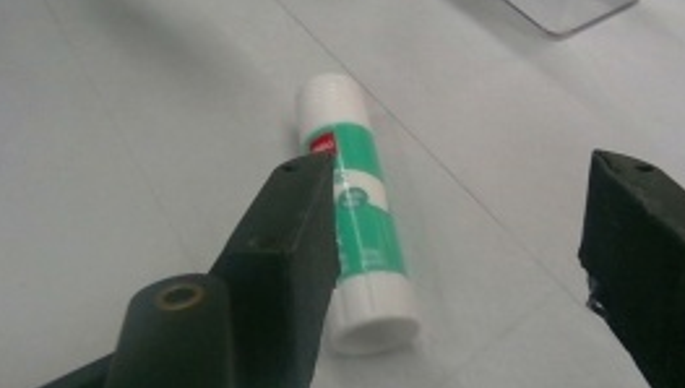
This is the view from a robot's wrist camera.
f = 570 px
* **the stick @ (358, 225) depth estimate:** 16.8 cm
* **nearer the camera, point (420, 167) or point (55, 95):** point (420, 167)
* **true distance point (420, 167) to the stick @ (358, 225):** 5.1 cm
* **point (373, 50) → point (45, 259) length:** 14.8 cm
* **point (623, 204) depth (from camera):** 8.1 cm
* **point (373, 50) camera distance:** 24.9 cm
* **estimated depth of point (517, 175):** 20.2 cm
